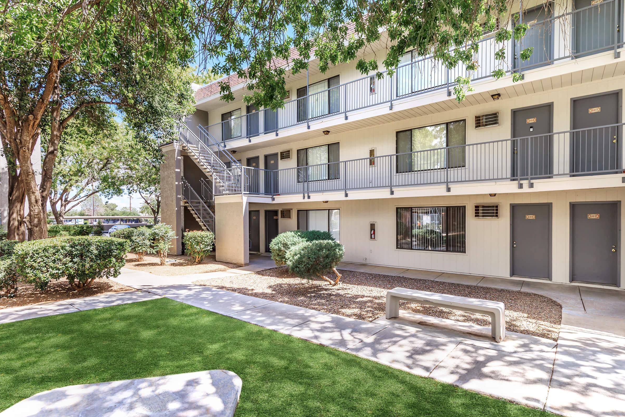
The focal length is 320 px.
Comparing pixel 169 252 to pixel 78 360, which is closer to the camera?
pixel 78 360

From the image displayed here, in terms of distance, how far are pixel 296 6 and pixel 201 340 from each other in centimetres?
674

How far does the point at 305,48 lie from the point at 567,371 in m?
7.74

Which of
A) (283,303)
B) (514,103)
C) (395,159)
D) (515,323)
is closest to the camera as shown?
(515,323)

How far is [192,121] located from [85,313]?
48.5ft

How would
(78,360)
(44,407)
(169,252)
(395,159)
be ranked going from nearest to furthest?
1. (44,407)
2. (78,360)
3. (395,159)
4. (169,252)

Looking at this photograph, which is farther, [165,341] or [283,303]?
[283,303]

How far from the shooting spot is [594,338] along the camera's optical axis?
5.42 meters

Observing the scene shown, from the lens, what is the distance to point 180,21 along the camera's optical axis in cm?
711

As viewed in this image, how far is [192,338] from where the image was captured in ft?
17.5

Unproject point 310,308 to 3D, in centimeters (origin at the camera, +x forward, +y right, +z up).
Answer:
(725, -4, -230)

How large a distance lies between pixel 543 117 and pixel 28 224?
16.2m

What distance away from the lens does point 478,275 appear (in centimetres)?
1078

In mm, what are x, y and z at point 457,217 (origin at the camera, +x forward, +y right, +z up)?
(11279, 5186, -309)

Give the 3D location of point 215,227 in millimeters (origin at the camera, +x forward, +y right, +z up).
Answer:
(14690, -4521, -866)

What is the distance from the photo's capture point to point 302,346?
503 cm

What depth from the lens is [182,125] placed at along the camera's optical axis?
46.0ft

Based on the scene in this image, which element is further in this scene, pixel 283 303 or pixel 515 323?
pixel 283 303

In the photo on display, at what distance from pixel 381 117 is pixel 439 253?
215 inches

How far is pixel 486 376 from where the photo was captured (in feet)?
13.4

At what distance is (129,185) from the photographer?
88.1 ft

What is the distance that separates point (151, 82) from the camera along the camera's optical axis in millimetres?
11074

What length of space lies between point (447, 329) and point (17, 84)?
1355 centimetres
